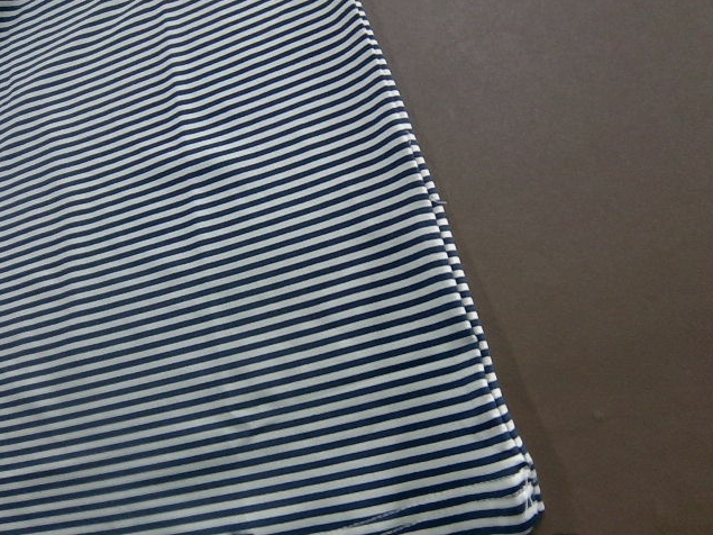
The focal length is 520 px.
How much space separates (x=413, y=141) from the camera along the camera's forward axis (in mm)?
244

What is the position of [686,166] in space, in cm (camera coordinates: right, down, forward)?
(13.7, -4.2, 21.4)

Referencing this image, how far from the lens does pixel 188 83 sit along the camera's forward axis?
0.29 metres

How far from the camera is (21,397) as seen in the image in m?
0.27

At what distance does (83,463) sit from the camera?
0.826ft

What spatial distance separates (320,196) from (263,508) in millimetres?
143

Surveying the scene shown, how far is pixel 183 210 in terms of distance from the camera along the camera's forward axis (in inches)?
10.62

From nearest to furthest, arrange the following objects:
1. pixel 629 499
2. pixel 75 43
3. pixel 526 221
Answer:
pixel 629 499
pixel 526 221
pixel 75 43

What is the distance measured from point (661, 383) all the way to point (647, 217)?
0.07m

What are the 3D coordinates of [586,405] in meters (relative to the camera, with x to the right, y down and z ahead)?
(0.091, 0.054, 0.205)

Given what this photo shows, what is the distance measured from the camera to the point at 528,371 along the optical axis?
0.699ft

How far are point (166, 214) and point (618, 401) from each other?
22.8 cm

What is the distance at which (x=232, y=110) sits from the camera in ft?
0.91

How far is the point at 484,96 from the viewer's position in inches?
9.60

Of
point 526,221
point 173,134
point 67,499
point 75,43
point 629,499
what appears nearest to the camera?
point 629,499

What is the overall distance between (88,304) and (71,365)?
32 millimetres

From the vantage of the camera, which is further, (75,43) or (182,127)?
(75,43)

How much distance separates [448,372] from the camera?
216mm

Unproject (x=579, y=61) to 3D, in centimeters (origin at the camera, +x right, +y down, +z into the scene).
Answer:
(10.2, -9.4, 23.5)

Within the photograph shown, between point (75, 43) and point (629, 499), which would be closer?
point (629, 499)

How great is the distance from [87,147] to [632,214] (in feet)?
0.94

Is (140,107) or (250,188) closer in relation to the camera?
(250,188)

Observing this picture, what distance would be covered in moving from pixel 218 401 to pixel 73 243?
123 millimetres
